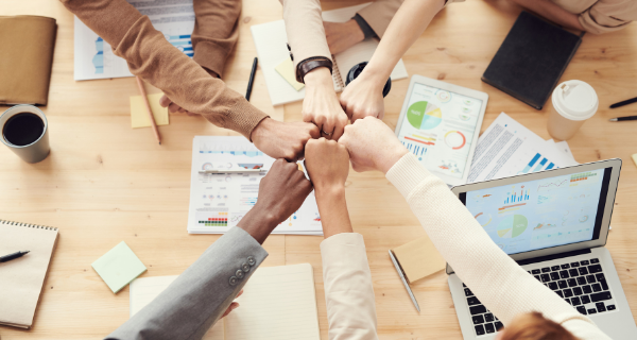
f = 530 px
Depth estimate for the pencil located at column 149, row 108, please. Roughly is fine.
113 cm

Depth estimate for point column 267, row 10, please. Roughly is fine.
123 cm

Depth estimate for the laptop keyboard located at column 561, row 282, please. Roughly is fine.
100 cm

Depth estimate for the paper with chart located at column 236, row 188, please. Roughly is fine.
109 cm

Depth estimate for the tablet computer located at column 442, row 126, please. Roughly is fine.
114 cm

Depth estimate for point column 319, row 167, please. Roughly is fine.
97 cm

